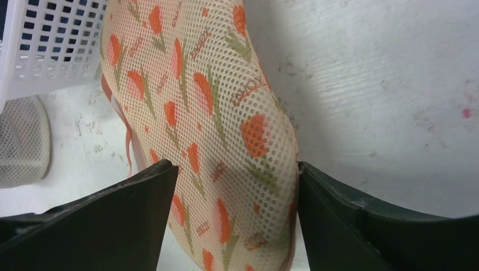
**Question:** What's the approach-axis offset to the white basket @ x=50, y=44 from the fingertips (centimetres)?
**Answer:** Something like 13 cm.

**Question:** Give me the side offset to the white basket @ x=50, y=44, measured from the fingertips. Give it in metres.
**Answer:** Something like 0.17 m to the left.

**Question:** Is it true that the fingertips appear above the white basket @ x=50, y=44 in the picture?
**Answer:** No.

